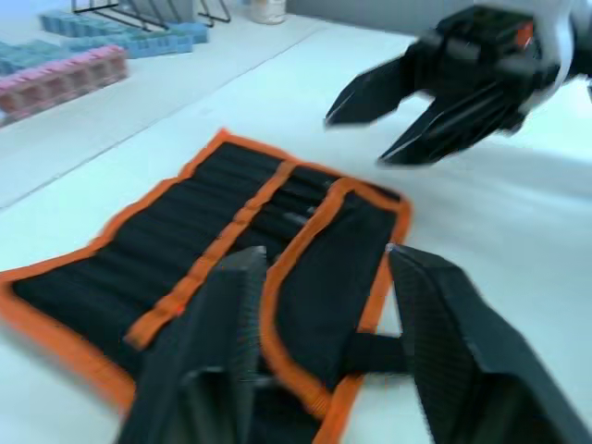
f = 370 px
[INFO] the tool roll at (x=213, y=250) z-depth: 8.4 inches
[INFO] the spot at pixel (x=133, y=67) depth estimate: 18.2 inches
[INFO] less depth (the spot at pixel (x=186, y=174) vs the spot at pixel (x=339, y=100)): the spot at pixel (x=339, y=100)
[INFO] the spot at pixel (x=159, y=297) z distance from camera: 7.3 inches
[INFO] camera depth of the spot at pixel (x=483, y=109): 7.1 inches
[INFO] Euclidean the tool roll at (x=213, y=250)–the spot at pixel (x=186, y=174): 3.5 inches
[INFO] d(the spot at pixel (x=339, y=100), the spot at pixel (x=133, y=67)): 14.7 inches
